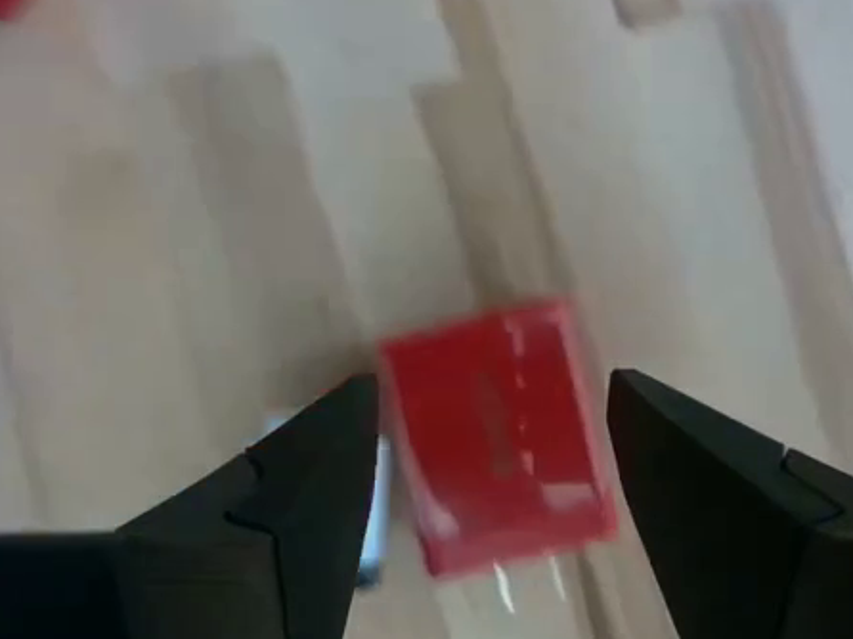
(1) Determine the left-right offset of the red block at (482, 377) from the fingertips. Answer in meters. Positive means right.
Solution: -0.003
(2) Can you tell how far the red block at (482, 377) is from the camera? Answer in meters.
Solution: 0.136
